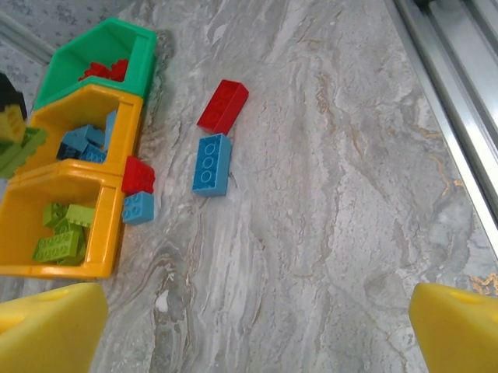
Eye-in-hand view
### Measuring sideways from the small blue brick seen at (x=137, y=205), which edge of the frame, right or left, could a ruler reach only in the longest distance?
Right.

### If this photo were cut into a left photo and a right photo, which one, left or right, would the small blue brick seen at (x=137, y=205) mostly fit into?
Left.

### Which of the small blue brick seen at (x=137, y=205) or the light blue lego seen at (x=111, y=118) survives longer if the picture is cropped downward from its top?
The small blue brick.

